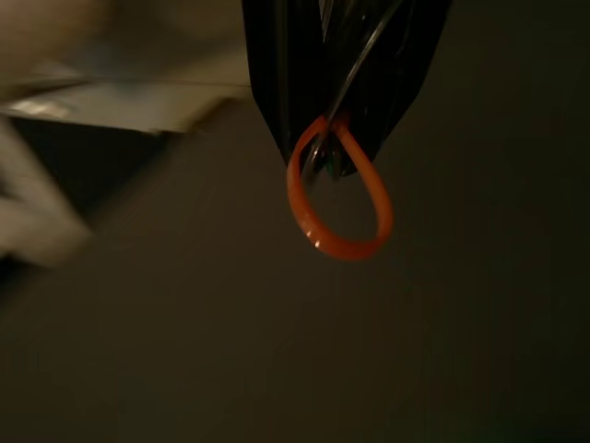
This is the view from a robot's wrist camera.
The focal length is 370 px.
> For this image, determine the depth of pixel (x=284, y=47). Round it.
~0.07 m
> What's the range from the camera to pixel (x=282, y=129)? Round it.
~0.08 m
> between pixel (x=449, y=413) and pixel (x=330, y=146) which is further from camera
pixel (x=449, y=413)
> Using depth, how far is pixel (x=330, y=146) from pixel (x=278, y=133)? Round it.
~0.01 m
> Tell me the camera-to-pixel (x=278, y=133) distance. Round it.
~0.08 m
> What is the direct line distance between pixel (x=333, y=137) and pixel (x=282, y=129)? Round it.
~0.01 m
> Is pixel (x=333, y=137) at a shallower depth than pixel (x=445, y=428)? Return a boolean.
true
